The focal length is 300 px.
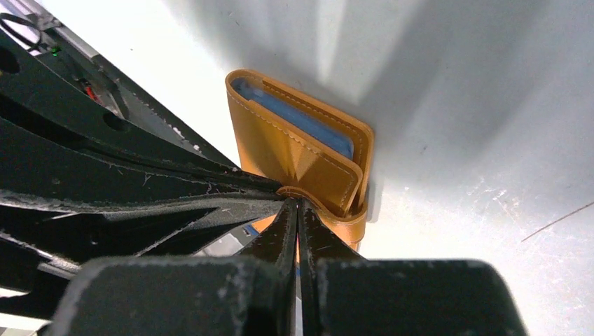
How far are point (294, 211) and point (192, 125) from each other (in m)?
0.147

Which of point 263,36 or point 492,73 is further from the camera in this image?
point 263,36

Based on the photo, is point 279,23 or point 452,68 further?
point 279,23

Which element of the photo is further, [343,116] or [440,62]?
[343,116]

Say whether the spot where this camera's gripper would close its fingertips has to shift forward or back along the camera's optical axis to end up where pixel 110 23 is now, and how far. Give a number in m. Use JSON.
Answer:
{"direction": "forward", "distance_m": 0.075}

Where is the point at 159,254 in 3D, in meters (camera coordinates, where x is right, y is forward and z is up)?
(-0.063, 0.135, -0.038)

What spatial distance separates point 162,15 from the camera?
16.6 cm

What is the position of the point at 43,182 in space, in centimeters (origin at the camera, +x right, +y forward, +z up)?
(-6.7, 7.8, -0.3)

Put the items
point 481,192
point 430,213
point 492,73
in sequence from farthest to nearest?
1. point 430,213
2. point 481,192
3. point 492,73

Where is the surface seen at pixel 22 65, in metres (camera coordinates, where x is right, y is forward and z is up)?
(-0.079, 0.085, 0.030)

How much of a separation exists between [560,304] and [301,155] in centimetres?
10.4

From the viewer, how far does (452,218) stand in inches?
4.35

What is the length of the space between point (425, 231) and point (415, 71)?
68 millimetres

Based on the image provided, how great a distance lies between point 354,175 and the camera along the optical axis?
113 millimetres

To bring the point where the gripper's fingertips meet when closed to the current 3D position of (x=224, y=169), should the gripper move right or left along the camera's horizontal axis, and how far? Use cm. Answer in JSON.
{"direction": "left", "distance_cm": 3.2}

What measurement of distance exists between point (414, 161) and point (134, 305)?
97 mm

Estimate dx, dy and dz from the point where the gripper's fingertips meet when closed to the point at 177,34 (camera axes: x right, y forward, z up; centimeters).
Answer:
(-6.7, 1.7, 9.2)

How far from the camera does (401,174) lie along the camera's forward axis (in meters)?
0.115

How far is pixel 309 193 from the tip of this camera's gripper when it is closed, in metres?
0.015

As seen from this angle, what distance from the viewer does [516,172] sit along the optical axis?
8.4 centimetres

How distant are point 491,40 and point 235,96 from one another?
0.096 meters

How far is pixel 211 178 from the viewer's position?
0.124 meters

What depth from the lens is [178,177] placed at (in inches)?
4.45

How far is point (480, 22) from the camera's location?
0.226 feet

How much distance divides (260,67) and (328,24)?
4.5cm

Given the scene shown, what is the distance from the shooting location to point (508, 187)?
3.47 inches

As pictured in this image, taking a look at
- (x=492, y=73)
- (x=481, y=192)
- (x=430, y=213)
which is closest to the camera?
(x=492, y=73)
